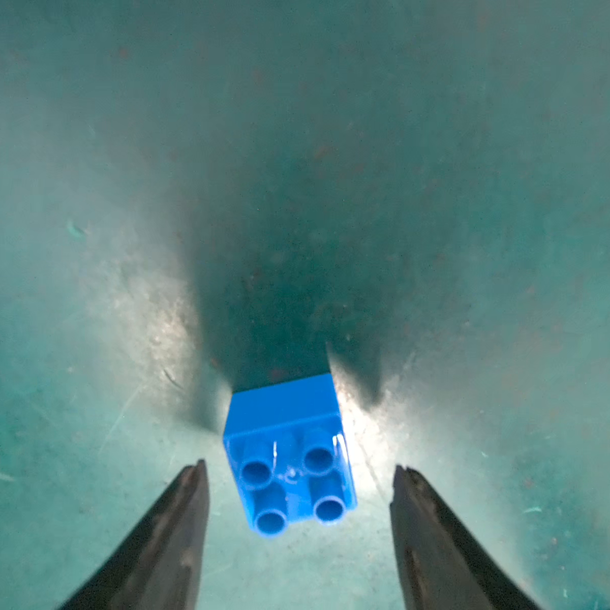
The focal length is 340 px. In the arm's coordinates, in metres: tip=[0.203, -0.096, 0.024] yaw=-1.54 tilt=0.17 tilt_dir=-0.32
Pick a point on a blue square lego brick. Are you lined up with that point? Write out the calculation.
Blue square lego brick: at (284, 428)
Spot straight below the gripper: (301, 489)
Offset right in the image ≈ -0.004 m
Offset up in the image ≈ 0.019 m
Image right, in the arm's axes = (cos(yaw), sin(yaw)) = (cos(-1.54), sin(-1.54)) = (0.031, -1.000)
Image up, in the arm's axes = (-sin(yaw), cos(yaw)) = (1.000, 0.031)
Move = offset right × image right + offset up × image up = -0.004 × (0.031, -1.000) + 0.019 × (1.000, 0.031) = (0.019, 0.005) m
Target = tip + move = (0.203, -0.096) + (0.019, 0.005) = (0.222, -0.091) m
Length of the move = √(0.019² + 0.005²) = 0.01965 m
Lined up (within 0.02 m)? 0.01965 < 0.02, so yes
